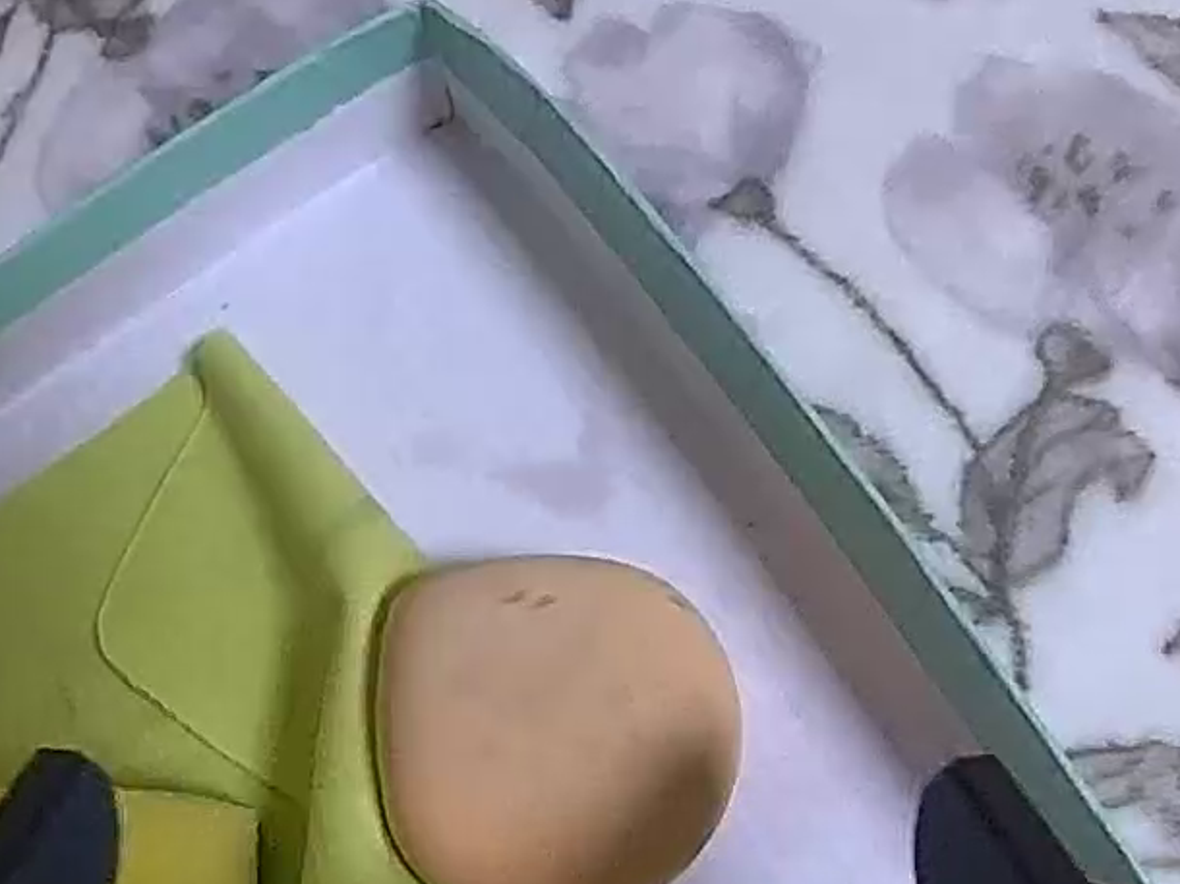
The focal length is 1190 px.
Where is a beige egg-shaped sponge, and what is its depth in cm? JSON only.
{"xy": [554, 703], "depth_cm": 14.7}
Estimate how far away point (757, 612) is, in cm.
17.0
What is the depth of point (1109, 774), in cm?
15.7
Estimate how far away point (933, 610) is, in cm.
14.2
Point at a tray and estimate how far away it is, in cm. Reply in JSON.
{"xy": [488, 327], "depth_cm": 19.2}
